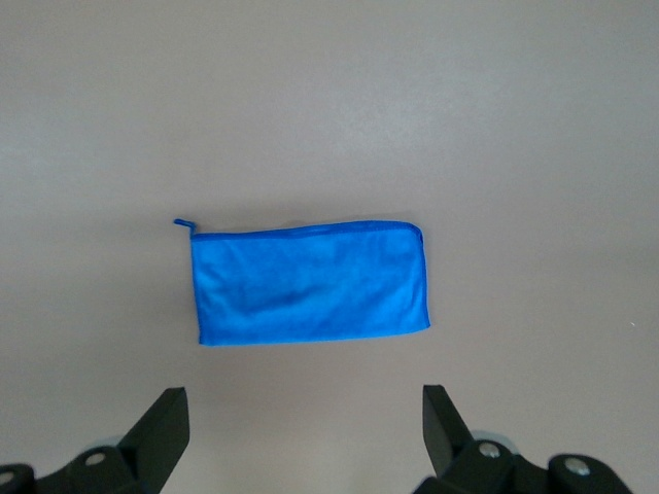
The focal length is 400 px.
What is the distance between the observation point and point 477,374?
529 mm

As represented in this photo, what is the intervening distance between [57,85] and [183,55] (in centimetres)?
15.3

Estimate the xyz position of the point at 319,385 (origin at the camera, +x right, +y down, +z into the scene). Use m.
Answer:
(-0.017, 0.184, 0.534)

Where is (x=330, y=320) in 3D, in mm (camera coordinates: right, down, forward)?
(-3, 92, 512)

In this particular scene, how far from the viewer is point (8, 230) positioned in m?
0.49

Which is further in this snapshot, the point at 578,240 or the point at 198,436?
the point at 198,436

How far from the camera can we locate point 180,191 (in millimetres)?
481

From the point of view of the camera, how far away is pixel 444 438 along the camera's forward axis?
0.12m

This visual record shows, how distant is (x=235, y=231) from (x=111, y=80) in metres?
0.22

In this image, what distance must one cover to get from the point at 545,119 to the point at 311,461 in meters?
0.54

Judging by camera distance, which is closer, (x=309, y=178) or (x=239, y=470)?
(x=309, y=178)

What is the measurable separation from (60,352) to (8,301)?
0.09 meters

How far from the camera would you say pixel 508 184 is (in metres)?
0.48

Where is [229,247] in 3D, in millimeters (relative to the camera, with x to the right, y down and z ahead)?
(-127, -1, 493)

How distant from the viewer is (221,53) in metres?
0.45

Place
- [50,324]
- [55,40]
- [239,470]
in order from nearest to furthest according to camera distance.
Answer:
[55,40] < [50,324] < [239,470]

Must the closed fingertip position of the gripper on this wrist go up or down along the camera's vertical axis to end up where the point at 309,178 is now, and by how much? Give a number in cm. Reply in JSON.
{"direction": "up", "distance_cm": 14.4}

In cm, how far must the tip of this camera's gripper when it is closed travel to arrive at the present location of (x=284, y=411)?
41.5

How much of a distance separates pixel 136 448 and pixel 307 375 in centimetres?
43.3

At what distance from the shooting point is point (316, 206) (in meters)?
0.49

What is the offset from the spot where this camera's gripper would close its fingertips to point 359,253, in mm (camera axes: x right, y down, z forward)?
(45, -54, 330)

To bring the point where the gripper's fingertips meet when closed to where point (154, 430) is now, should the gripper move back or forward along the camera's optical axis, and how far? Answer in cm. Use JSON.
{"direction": "back", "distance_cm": 4.3}

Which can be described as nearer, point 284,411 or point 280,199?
point 280,199

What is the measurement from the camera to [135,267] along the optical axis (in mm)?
500

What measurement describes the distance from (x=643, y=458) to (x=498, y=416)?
0.22 meters

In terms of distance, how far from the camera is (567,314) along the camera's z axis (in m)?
0.51

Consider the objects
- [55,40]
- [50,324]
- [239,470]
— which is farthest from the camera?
[239,470]
